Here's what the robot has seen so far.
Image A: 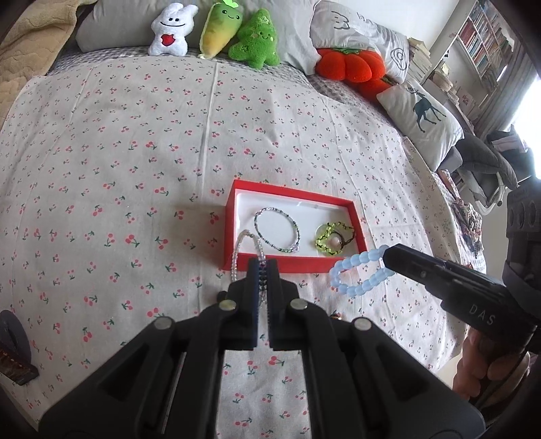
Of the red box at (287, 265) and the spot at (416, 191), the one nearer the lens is the red box at (287, 265).
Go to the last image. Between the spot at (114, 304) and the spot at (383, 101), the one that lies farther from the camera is the spot at (383, 101).
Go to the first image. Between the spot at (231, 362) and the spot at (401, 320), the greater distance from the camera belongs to the spot at (401, 320).
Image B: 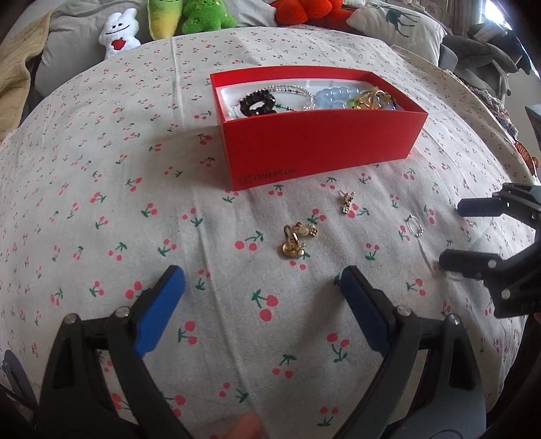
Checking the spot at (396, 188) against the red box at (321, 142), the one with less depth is the red box at (321, 142).
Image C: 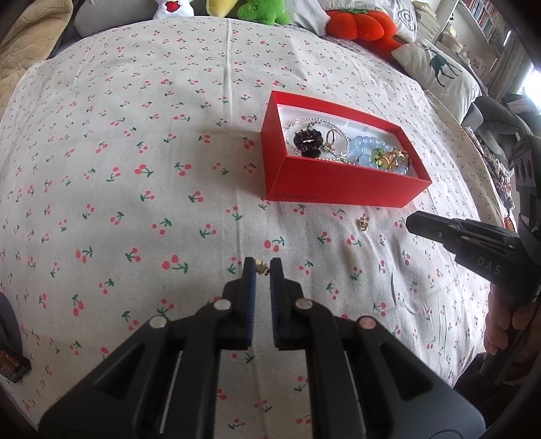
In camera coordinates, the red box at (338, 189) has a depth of 0.17 metres.
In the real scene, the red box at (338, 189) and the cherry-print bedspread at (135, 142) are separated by 0.20 metres, point to point.
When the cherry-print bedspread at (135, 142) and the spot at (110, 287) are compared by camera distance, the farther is the cherry-print bedspread at (135, 142).
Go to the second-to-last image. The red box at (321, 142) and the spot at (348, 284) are 0.09 metres apart.
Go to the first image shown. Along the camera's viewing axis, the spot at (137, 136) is 0.27 metres out.
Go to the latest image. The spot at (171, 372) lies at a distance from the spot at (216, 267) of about 0.09 metres.
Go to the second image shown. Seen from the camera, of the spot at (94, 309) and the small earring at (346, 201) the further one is the small earring at (346, 201).
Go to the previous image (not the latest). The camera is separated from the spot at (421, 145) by 0.19 metres.
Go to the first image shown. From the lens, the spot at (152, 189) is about 0.24 metres away.
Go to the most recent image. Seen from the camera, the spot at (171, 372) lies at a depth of 0.06 metres.
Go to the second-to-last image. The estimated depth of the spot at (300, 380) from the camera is 0.08 metres.
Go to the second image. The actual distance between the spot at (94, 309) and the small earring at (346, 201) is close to 0.19 metres.
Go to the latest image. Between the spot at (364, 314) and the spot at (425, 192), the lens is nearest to the spot at (364, 314).
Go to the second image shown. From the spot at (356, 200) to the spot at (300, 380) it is 0.12 metres.
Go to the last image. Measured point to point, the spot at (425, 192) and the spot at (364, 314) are 0.23 metres apart.
